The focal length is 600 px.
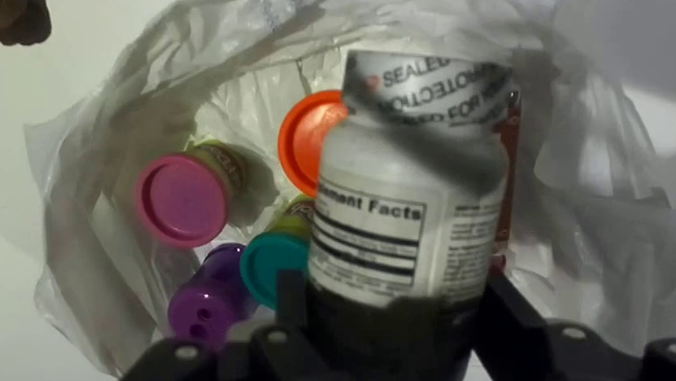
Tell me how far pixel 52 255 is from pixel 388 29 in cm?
18.9

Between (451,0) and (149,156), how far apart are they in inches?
7.01

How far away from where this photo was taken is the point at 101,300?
0.30 metres

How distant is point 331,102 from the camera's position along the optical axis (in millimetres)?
270

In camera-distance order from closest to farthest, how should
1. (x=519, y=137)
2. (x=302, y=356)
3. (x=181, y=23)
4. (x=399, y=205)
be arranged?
(x=302, y=356), (x=399, y=205), (x=181, y=23), (x=519, y=137)

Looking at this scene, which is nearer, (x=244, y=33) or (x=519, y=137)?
(x=244, y=33)

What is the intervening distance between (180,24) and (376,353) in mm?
173

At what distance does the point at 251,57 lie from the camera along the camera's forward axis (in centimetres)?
29.3

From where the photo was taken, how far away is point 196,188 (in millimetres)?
296

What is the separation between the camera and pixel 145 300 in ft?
1.07

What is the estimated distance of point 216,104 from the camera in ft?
1.07

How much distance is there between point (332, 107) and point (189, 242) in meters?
0.10

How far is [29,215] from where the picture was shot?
390 millimetres

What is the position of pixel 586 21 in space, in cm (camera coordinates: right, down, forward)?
(11.2, -7.7, 29.0)

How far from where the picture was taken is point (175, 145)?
0.33 meters

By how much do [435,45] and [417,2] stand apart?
2.3 cm

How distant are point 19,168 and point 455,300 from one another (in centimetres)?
33.6

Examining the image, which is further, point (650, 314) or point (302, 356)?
point (650, 314)

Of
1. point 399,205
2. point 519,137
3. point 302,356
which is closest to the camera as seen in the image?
point 302,356

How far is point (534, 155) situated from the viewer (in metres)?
0.29

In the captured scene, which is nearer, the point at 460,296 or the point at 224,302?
the point at 460,296

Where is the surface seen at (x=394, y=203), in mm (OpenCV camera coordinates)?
(13, 3, 137)

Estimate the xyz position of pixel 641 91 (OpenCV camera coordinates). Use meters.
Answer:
(0.141, -0.046, 0.297)
